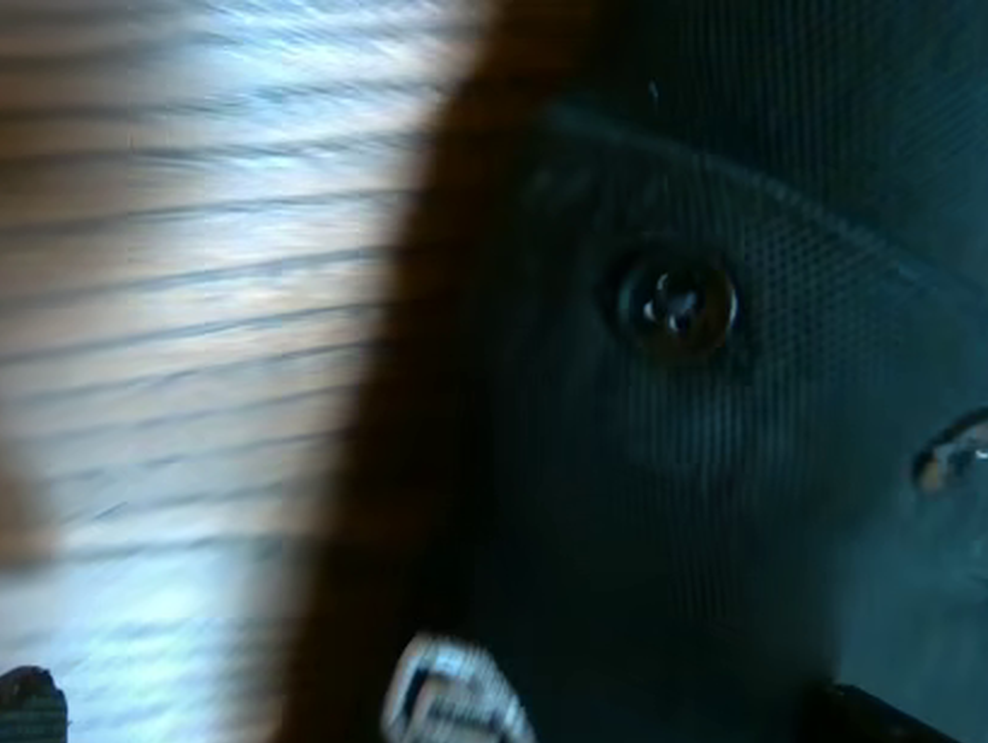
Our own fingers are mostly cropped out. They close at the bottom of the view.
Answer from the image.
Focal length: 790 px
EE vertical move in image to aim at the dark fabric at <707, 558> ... up
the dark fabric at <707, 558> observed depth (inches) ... 3.7
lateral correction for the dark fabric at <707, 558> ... right
